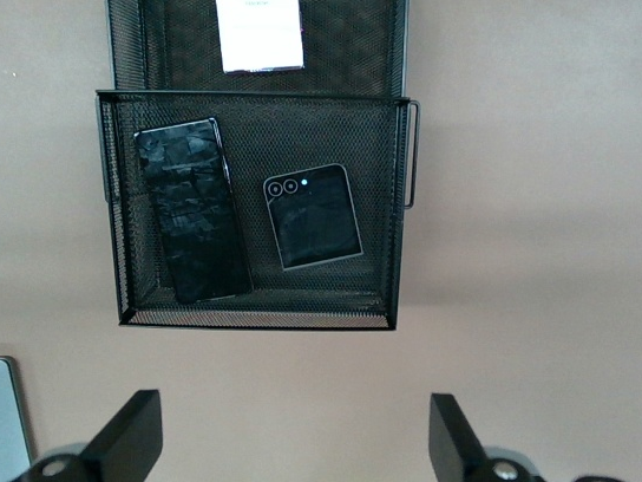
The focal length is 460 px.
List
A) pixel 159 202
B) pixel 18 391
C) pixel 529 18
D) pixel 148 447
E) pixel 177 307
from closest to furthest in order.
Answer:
pixel 148 447 → pixel 159 202 → pixel 177 307 → pixel 529 18 → pixel 18 391

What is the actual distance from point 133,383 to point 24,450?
180 millimetres

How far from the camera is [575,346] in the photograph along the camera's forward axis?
567 millimetres

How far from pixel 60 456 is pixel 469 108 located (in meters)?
0.490

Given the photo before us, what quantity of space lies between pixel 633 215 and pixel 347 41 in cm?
38.8

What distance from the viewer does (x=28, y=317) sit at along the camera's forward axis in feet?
1.855

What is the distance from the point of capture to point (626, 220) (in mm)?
527

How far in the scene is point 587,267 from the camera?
54.2cm

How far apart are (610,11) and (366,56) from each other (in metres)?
0.264

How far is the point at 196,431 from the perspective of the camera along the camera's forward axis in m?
0.602

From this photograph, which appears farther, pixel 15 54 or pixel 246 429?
pixel 246 429

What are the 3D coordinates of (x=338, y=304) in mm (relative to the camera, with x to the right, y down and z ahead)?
(17, 62, 448)

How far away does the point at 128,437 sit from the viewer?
126 mm

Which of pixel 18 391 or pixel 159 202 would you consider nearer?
pixel 159 202

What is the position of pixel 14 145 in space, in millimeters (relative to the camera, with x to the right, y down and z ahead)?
(-344, -107, 515)

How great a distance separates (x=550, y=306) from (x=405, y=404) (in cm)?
22.0

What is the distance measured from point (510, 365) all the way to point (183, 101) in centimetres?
48.9

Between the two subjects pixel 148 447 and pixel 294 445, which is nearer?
pixel 148 447

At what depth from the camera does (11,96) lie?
50.1cm

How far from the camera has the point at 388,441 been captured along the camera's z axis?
60.3cm

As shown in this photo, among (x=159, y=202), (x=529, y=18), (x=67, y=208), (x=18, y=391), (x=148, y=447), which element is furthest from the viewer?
(x=18, y=391)

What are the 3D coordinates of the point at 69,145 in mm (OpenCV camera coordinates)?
(-283, -107, 514)

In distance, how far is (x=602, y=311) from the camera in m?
0.555
